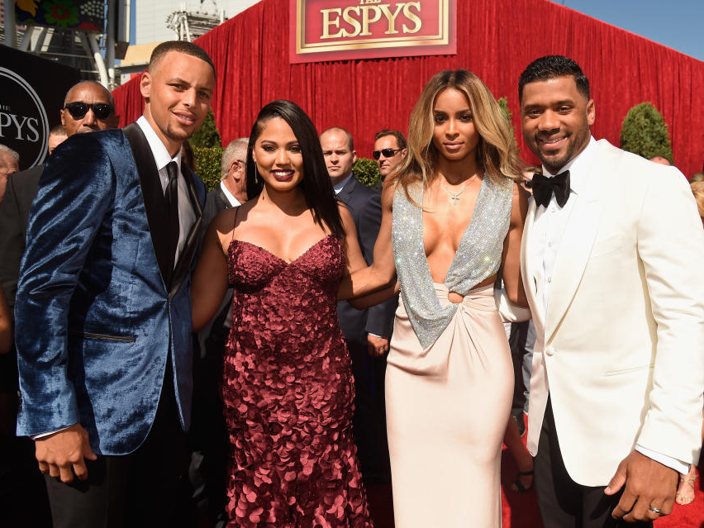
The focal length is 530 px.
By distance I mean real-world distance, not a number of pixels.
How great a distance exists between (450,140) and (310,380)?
1.14 m

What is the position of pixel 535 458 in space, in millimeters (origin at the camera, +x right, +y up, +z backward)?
(660, -697, -1884)

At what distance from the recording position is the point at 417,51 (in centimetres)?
1536

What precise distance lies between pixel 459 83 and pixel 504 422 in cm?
135

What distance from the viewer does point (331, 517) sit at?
2207 mm

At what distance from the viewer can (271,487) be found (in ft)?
7.26

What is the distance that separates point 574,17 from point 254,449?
54.4ft

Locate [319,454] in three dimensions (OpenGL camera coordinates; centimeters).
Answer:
(-14, -79, -222)

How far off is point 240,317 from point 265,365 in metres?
0.24

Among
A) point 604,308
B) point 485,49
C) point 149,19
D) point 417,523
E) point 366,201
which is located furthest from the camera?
point 149,19

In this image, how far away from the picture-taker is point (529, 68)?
1868 mm

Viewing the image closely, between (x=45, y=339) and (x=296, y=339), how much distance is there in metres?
0.93

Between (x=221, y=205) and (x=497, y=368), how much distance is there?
2258mm

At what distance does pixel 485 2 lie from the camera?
597 inches

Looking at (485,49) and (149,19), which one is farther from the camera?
(149,19)

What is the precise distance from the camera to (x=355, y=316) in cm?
357

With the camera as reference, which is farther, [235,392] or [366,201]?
[366,201]

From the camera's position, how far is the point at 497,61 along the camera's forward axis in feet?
50.2

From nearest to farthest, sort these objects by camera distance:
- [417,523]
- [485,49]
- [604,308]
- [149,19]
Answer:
[604,308], [417,523], [485,49], [149,19]

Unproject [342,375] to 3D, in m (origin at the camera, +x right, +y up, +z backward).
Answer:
(-0.04, -0.48, -2.30)

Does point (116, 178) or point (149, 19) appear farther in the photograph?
point (149, 19)

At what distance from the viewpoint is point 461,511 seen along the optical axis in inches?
81.8

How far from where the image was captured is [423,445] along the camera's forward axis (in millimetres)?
2125
